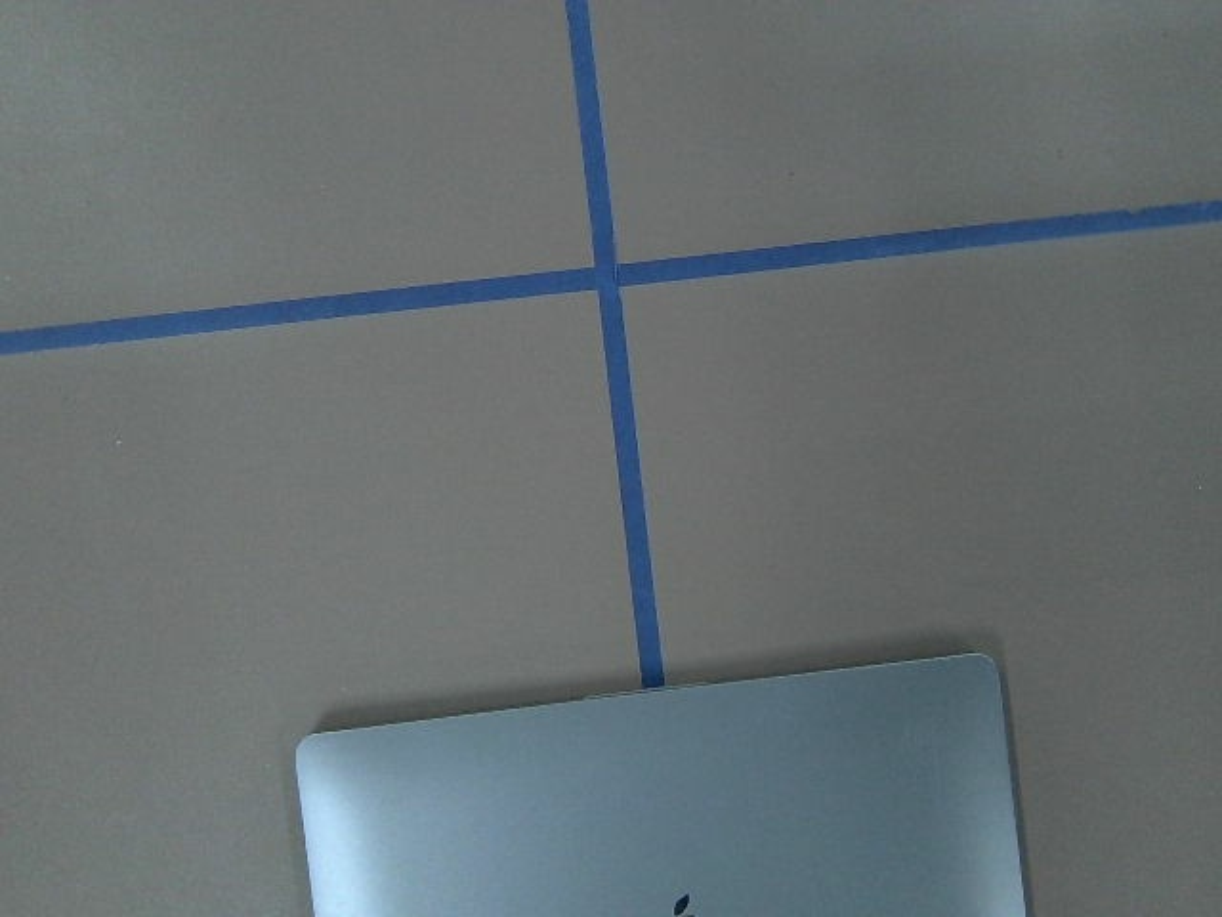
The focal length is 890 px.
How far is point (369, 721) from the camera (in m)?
0.39
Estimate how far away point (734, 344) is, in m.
0.39
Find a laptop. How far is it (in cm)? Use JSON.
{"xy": [850, 791], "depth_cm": 38.0}
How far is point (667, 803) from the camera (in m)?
0.38
